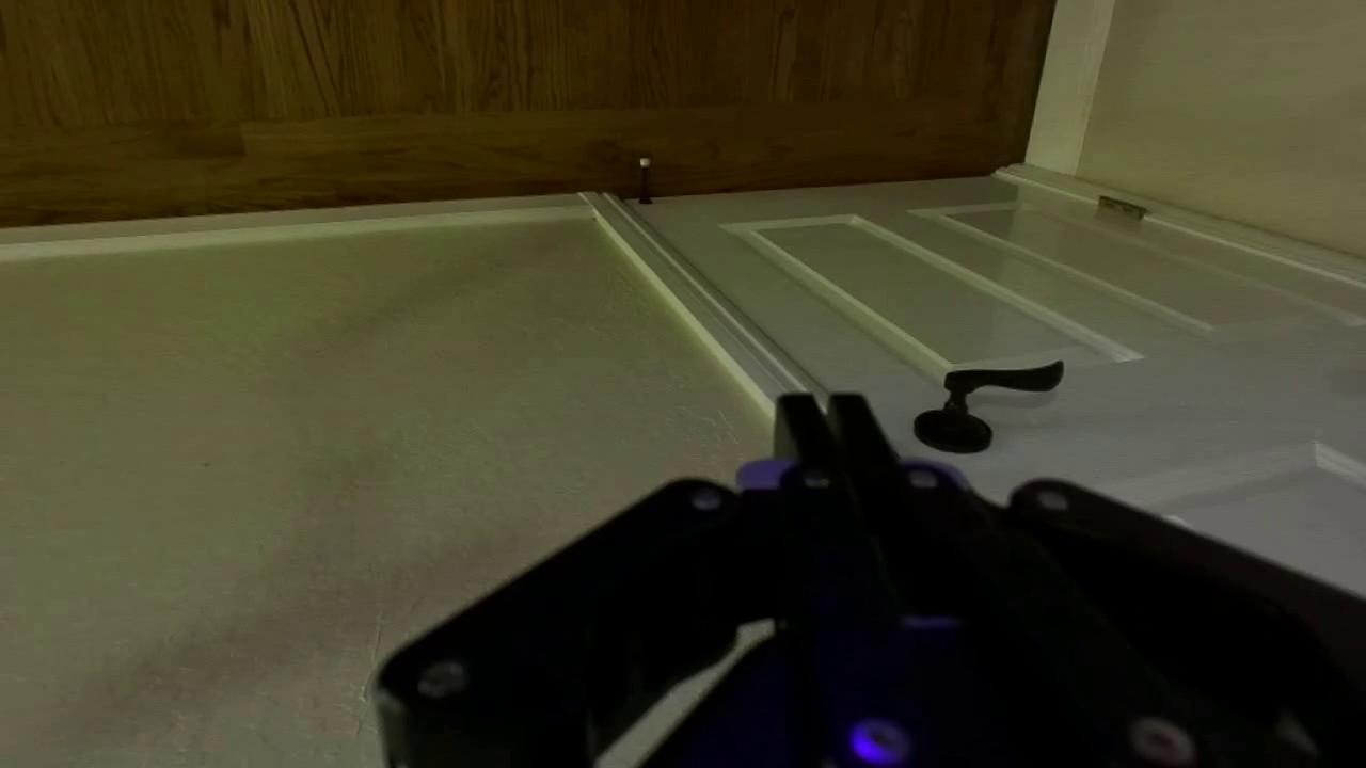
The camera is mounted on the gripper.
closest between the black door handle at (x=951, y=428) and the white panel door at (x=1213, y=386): black door handle
